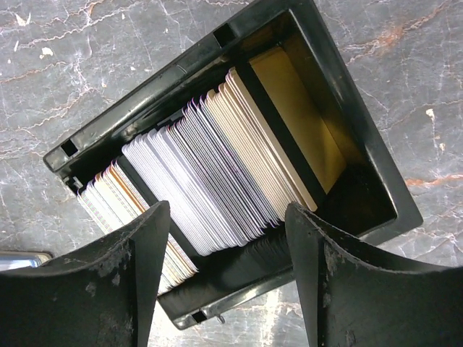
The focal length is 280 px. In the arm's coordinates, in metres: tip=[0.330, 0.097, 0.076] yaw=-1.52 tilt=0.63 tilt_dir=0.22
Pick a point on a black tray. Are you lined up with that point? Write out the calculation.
Black tray: at (370, 204)
Going straight down, the gripper lands at: (229, 197)
Error right in the picture ≈ 0.073 m
Error up in the picture ≈ 0.004 m
Picture right, in the arm's axes = (cos(yaw), sin(yaw)) = (cos(-1.52), sin(-1.52)) = (0.051, -0.999)
Picture up, in the arm's axes = (-sin(yaw), cos(yaw)) = (0.999, 0.051)
Move = error right × picture right + error up × picture up = 0.073 × (0.051, -0.999) + 0.004 × (0.999, 0.051) = (0.008, -0.073) m
Goal = tip + move = (0.330, 0.097) + (0.008, -0.073) = (0.338, 0.024) m
Distance to move = √(0.008² + (-0.073)²) = 0.073 m
Lined up (within 0.02 m)? 0.073 ≥ 0.02, so no
